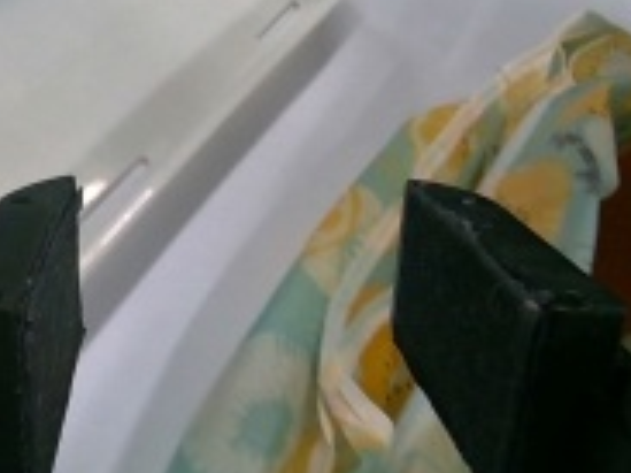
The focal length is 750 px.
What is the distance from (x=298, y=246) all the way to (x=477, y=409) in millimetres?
164

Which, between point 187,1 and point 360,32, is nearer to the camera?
point 187,1

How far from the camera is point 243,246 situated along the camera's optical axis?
0.781 feet

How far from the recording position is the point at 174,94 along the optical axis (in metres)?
0.253

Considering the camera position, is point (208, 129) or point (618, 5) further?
point (618, 5)

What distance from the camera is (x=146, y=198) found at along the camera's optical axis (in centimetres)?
21.9

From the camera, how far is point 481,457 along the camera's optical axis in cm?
8.7

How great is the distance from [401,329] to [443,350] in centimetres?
1.2

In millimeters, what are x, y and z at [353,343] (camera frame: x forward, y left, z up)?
(212, -9, -29)

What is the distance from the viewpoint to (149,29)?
0.263 m

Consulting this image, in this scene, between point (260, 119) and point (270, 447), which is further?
point (260, 119)

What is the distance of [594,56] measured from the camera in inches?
11.21

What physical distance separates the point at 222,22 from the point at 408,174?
0.308 ft

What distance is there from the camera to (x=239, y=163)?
0.838 ft

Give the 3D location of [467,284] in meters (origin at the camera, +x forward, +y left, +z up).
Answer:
(0.090, -0.017, -0.005)

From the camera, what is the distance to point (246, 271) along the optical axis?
23.4 cm

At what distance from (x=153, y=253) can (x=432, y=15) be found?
7.97 inches

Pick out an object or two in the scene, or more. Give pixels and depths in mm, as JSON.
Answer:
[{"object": "bag", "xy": [332, 450], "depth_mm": 178}]
